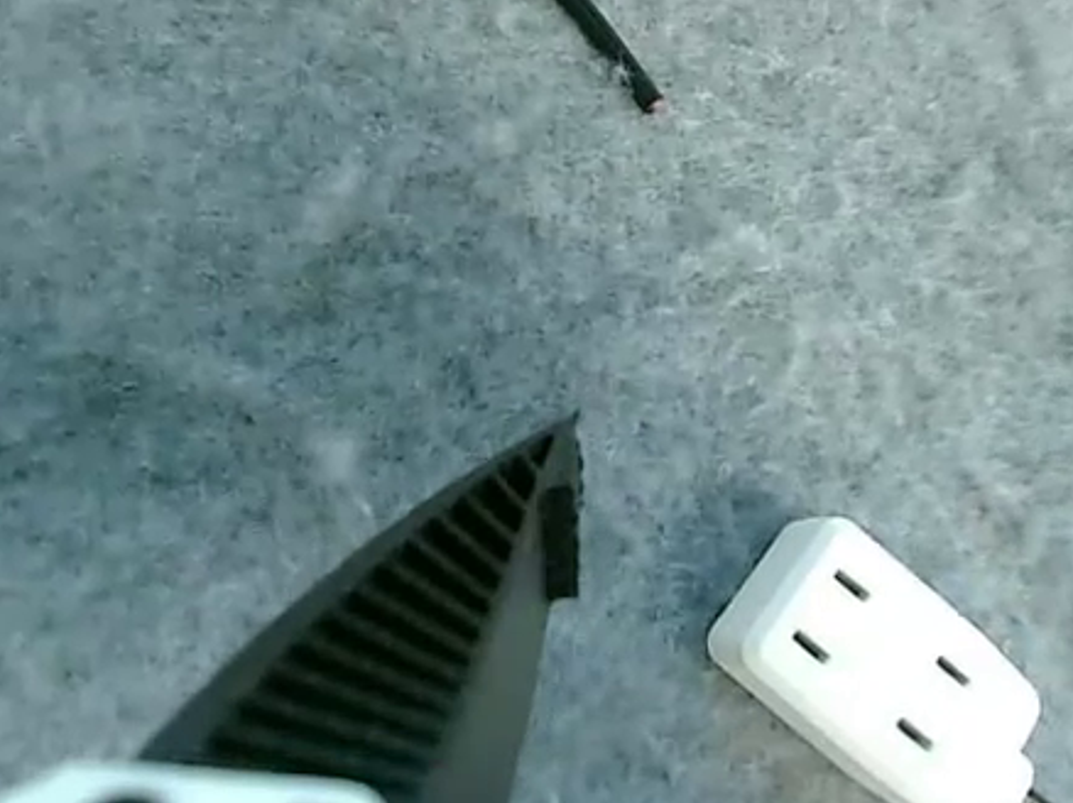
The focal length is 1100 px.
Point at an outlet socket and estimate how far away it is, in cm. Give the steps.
Pixel: (878, 674)
Edges: (825, 755), (952, 608)
Size in the image = √((952 - 825)² + (755 - 608)²) = 194 px
Actual size ≈ 2.3 cm
Depth = focal length · actual size / size in the image = 1100 · 2.3 / 194 = 13.0 cm
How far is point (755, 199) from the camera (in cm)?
16.4
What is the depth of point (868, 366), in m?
0.155
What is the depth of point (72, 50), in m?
0.180
